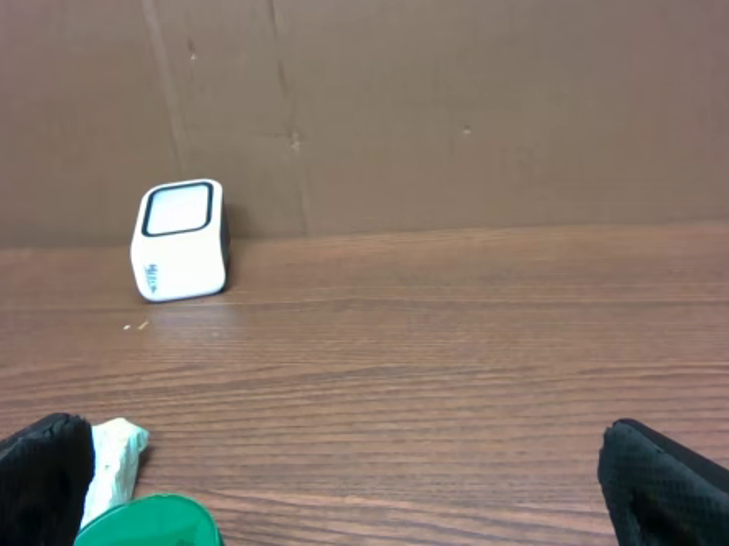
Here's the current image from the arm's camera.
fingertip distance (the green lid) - 148mm.
